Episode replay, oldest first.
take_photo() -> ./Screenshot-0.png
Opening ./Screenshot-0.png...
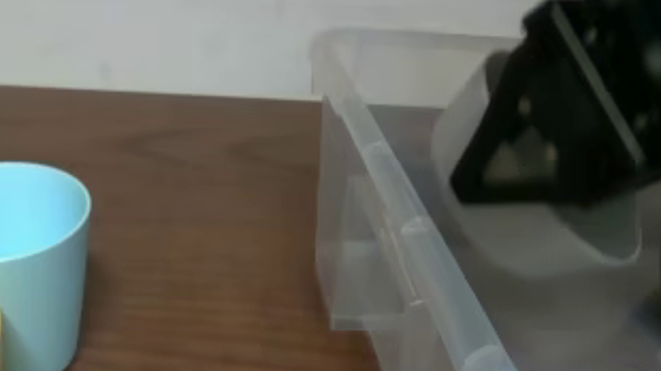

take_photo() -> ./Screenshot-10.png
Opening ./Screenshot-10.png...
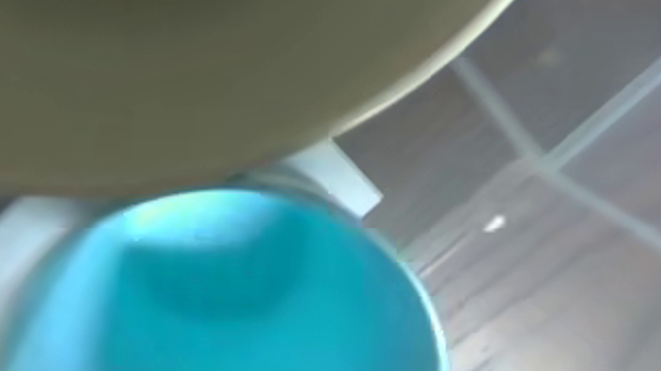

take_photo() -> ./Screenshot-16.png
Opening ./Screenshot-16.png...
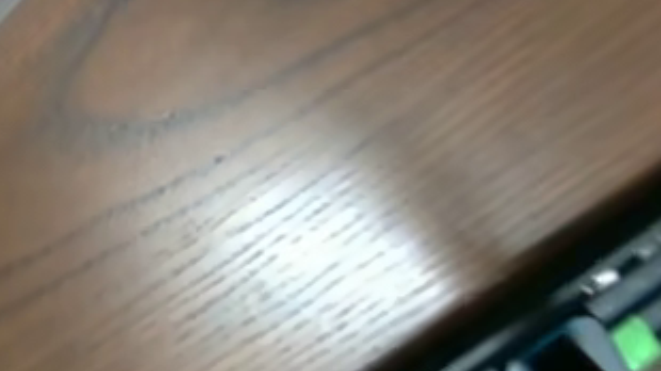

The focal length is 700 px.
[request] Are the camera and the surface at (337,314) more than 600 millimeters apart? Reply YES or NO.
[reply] NO
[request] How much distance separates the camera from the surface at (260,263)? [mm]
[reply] 275 millimeters
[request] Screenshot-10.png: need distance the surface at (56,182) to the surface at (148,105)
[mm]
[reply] 26 millimeters
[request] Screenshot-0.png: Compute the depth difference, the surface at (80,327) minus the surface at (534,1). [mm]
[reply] -268 millimeters
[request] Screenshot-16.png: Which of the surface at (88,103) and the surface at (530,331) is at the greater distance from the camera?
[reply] the surface at (530,331)
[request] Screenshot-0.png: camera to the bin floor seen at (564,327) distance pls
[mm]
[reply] 396 millimeters
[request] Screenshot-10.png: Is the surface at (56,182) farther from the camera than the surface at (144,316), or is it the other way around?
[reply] the surface at (144,316)
